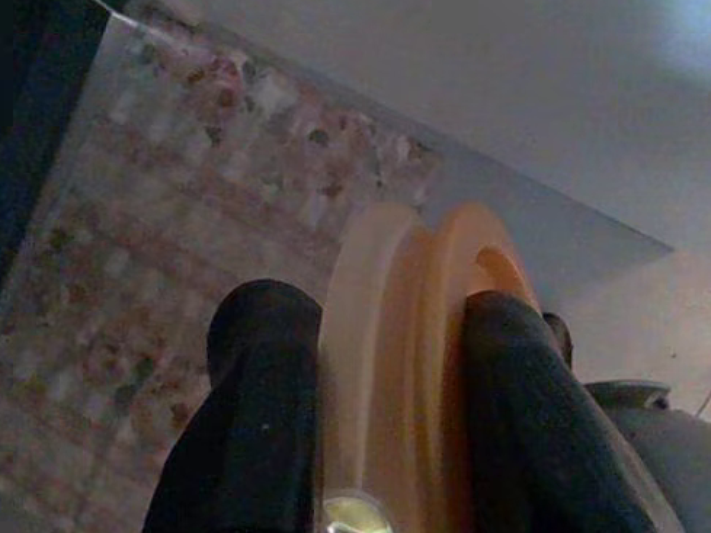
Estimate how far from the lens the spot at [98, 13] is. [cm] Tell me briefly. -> Close to 67.8 cm.
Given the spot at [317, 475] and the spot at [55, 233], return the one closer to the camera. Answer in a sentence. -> The closer one is the spot at [317, 475].
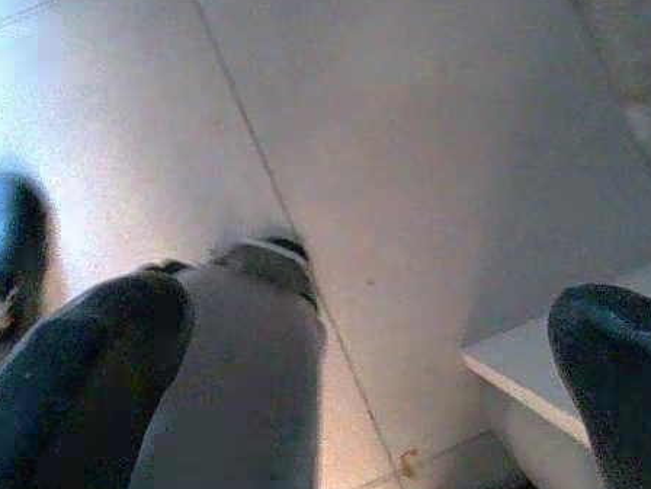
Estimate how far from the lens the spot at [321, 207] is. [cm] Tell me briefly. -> Close to 59.0 cm.
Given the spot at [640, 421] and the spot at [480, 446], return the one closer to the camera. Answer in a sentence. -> The closer one is the spot at [640, 421].
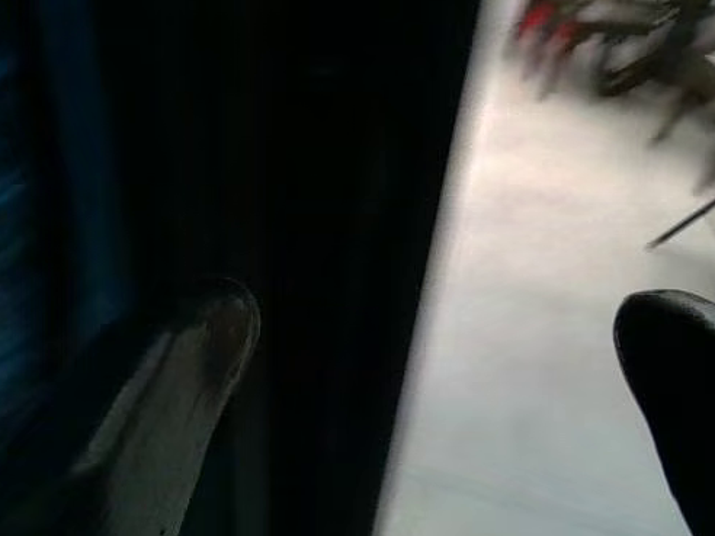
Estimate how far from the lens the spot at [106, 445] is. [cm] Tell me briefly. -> Close to 5.9 cm.
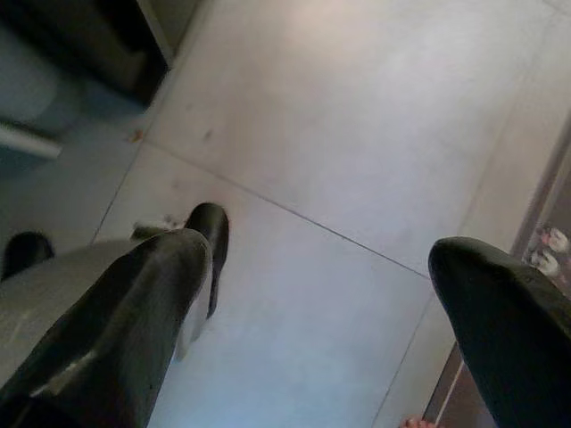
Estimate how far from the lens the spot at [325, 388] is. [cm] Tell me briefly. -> Close to 63.6 cm.
